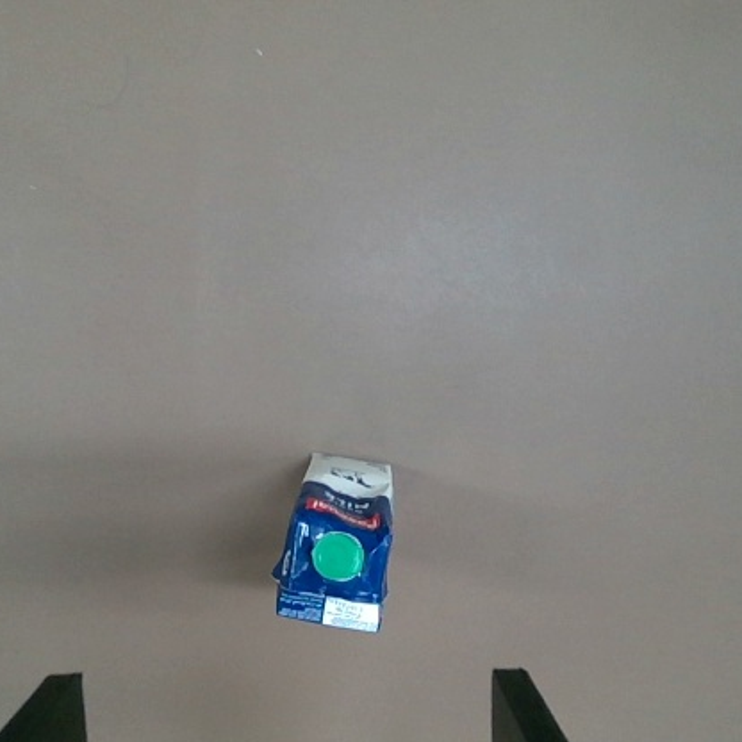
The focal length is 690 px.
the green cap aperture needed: 3.3 centimetres
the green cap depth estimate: 45.5 centimetres
